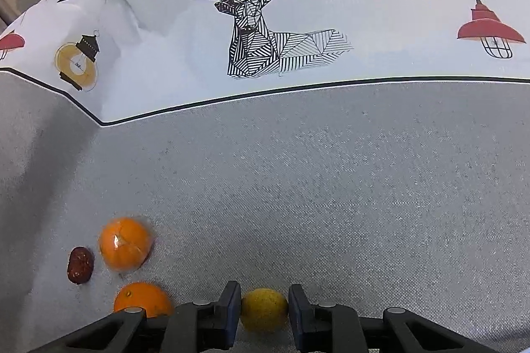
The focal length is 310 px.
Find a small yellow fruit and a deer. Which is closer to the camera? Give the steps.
Small yellow fruit: at (264, 310), depth ≈ 13.0 cm
Deer: at (260, 29), depth ≈ 28.9 cm
Depths: 13.0 < 28.9
Closer to the camera: small yellow fruit
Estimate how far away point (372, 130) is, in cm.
21.3
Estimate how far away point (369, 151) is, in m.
0.205
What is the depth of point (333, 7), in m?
0.260
